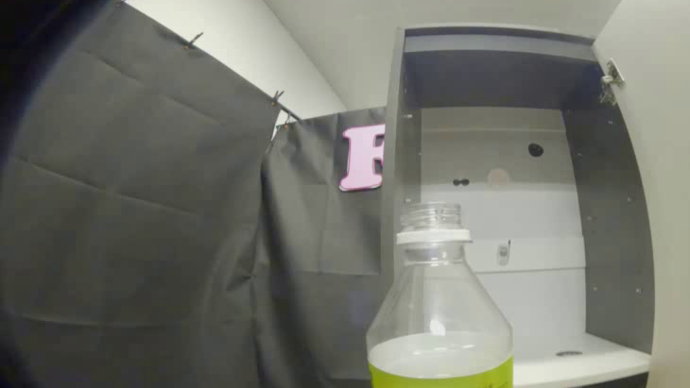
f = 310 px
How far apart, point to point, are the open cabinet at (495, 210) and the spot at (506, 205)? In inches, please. 1.2 in
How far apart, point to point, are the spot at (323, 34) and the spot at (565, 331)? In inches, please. 116.2 in
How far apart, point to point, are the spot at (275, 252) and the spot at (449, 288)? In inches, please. 45.5 in
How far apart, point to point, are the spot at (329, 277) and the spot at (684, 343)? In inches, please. 41.9 in
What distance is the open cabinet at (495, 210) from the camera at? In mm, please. 627 mm
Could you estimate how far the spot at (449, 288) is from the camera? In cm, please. 10.3 cm
